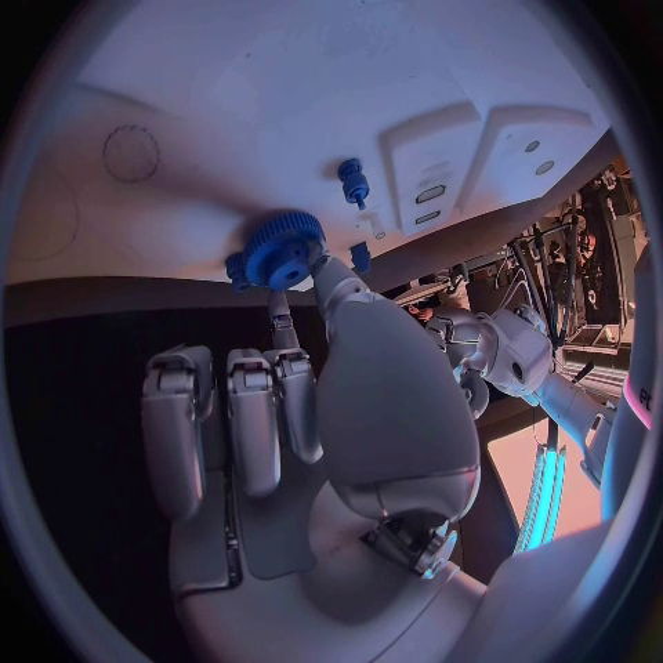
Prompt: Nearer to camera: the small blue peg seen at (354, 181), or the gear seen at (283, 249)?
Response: The small blue peg

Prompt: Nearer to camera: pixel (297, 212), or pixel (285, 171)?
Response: Pixel (285, 171)

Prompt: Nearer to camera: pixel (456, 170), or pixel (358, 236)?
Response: Pixel (456, 170)

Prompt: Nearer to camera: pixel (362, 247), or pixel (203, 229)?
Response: Pixel (203, 229)

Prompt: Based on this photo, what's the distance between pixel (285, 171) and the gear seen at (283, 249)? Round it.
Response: 4 centimeters

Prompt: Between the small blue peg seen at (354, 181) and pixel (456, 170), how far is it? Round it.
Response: 7 centimeters

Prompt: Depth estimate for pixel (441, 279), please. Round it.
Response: 137 centimeters

